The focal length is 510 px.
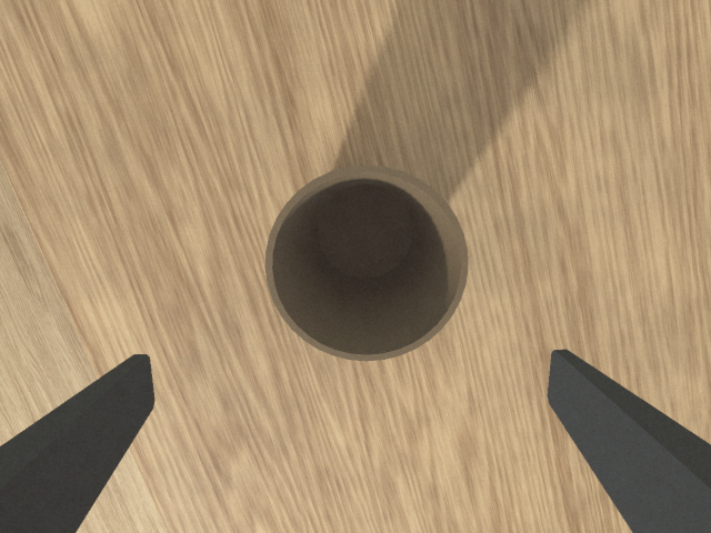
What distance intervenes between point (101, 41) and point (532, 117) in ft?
0.748

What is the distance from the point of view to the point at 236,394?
317mm

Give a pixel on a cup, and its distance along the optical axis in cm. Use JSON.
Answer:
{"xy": [367, 262], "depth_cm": 29.0}

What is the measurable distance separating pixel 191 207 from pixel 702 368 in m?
0.316

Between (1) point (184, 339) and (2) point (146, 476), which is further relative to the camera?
(2) point (146, 476)

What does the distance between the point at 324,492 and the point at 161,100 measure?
257 millimetres

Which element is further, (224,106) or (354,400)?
(354,400)

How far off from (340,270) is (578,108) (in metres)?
0.154

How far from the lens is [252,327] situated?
0.305 meters

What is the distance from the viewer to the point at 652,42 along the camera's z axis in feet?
0.859

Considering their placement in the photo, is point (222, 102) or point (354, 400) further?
point (354, 400)

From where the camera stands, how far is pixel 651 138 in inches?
10.79

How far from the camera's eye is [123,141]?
278 millimetres

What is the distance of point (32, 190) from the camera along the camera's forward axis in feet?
0.936

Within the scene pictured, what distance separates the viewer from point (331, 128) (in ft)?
0.901

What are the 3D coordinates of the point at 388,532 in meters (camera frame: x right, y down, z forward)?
(0.022, 0.178, 0.342)

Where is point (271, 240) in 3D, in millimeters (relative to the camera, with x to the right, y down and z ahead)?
(-34, -11, 210)

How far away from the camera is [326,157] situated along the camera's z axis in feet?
0.914
